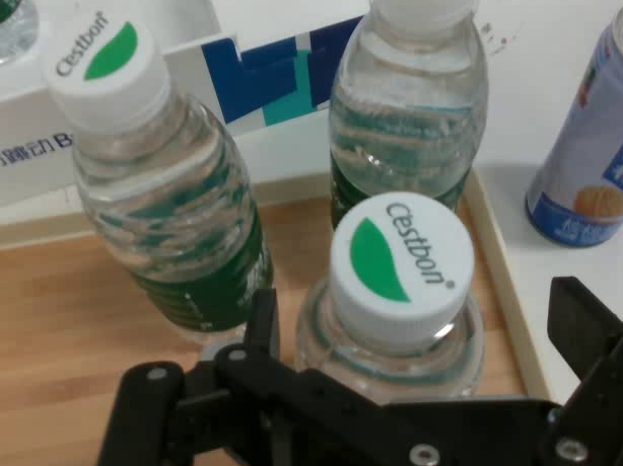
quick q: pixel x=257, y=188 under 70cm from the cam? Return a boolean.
True
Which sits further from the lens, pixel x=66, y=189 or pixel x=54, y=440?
Pixel x=66, y=189.
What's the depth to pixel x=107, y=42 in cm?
16.5cm.
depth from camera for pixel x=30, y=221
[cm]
34.7cm.
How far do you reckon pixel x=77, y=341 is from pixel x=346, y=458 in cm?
25.6cm.
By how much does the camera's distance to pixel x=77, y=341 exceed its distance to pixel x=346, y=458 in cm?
22.0cm.
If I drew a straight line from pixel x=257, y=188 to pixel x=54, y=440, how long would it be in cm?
16.5cm.
